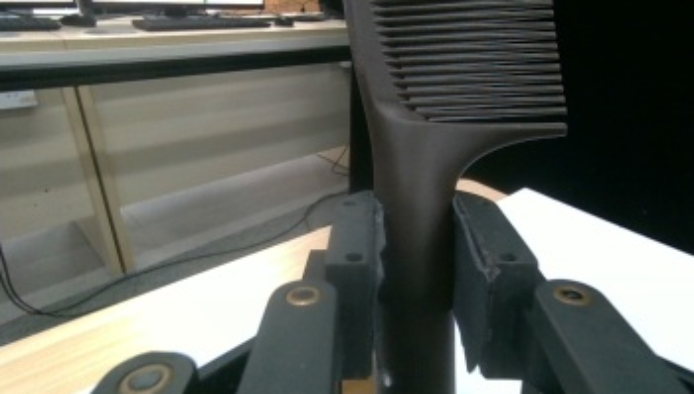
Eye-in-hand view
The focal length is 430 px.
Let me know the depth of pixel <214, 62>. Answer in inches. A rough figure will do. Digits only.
38
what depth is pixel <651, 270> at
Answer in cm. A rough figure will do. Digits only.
40
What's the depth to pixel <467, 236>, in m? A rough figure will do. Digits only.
0.09
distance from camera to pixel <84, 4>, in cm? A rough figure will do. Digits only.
132
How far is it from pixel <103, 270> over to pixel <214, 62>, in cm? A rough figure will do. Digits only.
87
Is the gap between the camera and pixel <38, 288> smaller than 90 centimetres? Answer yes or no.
no
